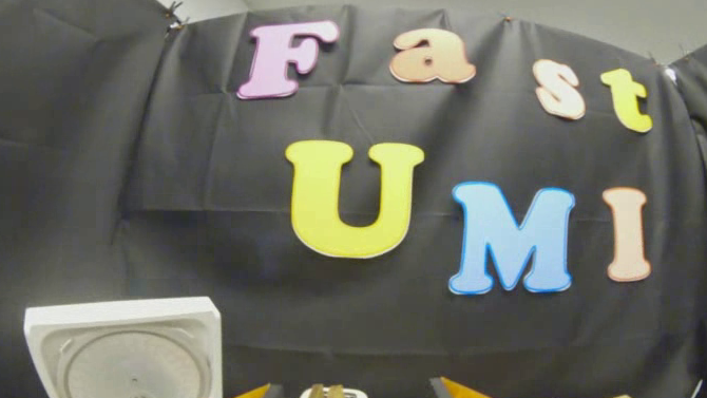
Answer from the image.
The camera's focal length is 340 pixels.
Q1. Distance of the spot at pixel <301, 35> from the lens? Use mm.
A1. approximately 1010 mm

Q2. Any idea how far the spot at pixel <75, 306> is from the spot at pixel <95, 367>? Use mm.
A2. approximately 92 mm

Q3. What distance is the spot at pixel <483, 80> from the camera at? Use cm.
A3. approximately 91.1 cm

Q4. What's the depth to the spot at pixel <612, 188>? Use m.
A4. approximately 0.791 m

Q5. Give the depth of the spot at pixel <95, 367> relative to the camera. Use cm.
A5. approximately 26.1 cm

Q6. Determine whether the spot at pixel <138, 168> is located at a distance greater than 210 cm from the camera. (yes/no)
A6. no

